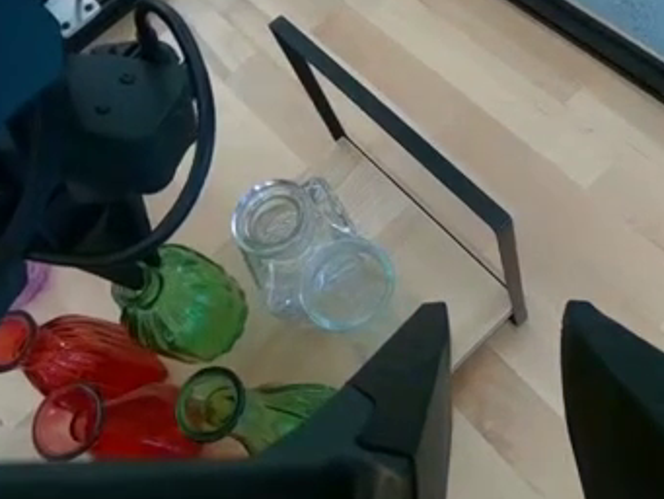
Find the distance between the spot at pixel column 587, row 361 and the camera. Give it in inches. -> Approximately 3.3 inches.
How much more depth does the spot at pixel column 219, row 57 have than the spot at pixel column 265, row 316? Give it in inches. -> Approximately 7.0 inches.
How far apart, point to point, are the spot at pixel column 219, row 57 and the spot at pixel column 94, row 53? Give it in inches. -> Approximately 15.0 inches.
From where this photo was taken, how far away is the spot at pixel column 421, row 400? Give it in inches. -> Approximately 2.8 inches.
Not the pixel distance, the real one: how far is the spot at pixel column 587, row 361 from the spot at pixel column 189, row 10? Give it in inches. -> Approximately 27.1 inches.
Depth estimate for the spot at pixel column 189, row 10, please. Give it in inches. -> Approximately 27.1 inches.
